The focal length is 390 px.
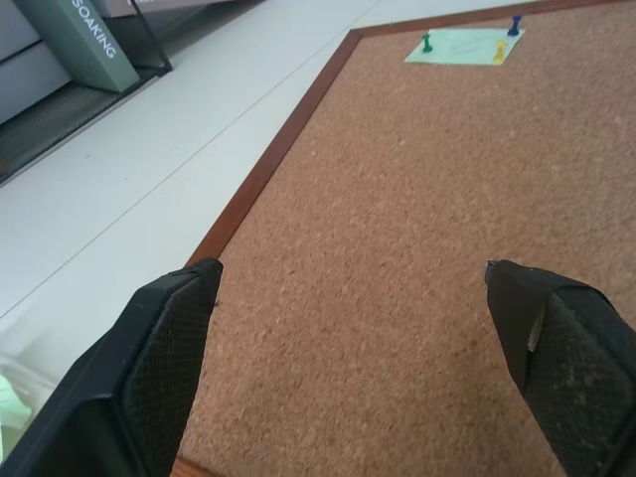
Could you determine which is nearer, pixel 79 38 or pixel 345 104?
pixel 345 104

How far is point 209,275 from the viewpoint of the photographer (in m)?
0.098

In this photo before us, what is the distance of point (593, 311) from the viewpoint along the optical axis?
0.066 metres

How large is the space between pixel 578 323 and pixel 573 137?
0.170 metres

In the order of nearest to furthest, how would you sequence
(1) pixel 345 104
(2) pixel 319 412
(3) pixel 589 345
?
(3) pixel 589 345, (2) pixel 319 412, (1) pixel 345 104

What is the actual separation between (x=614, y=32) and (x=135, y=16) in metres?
0.478

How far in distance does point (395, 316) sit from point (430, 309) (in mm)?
14

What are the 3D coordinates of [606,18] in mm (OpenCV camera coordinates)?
(193, -151, 260)

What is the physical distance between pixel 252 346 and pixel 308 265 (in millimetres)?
46

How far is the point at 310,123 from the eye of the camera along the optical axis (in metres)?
0.282

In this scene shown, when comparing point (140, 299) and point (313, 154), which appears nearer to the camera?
point (140, 299)

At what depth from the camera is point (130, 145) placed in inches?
14.30

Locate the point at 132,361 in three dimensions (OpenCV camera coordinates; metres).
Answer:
(-0.029, 0.018, 0.060)

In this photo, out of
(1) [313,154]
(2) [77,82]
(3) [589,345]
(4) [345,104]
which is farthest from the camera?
(2) [77,82]

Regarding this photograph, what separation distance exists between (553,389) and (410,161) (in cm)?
16.6

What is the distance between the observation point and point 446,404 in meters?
0.131

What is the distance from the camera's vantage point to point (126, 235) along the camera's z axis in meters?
0.267

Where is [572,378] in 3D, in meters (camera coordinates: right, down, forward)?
(0.044, 0.023, 0.067)

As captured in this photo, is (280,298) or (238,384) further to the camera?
(280,298)

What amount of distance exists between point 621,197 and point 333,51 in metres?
0.297

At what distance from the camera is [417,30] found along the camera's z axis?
338mm

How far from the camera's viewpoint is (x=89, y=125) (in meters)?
0.429

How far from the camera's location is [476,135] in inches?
8.64
